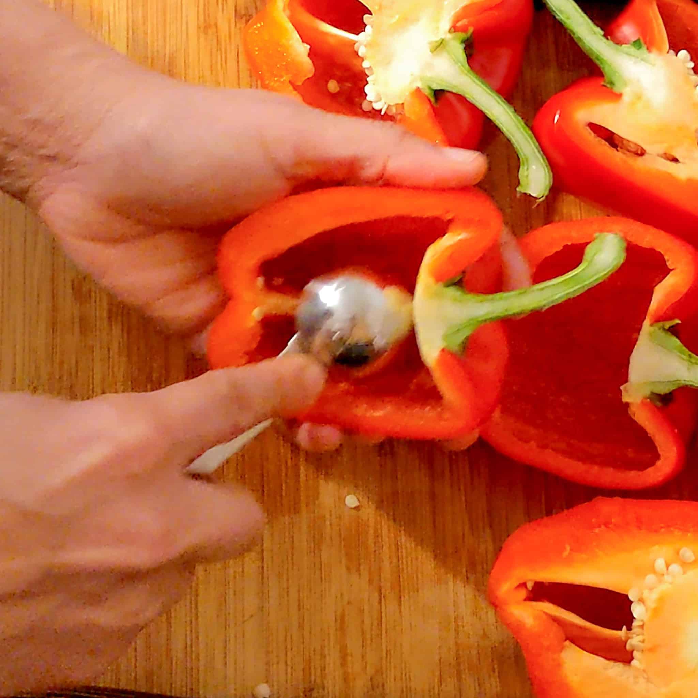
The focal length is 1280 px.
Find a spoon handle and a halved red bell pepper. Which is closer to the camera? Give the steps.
Spoon handle: pixel (241, 440), depth ≈ 37.3 cm
Halved red bell pepper: pixel (403, 267), depth ≈ 41.1 cm
Depths: 37.3 < 41.1
Closer to the camera: spoon handle
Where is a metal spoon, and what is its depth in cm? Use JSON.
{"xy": [333, 337], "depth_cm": 38.6}
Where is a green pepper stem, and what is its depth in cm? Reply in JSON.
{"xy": [533, 294], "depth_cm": 36.7}
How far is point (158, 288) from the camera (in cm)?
42.6
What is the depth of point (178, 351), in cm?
43.3
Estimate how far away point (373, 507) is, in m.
0.427
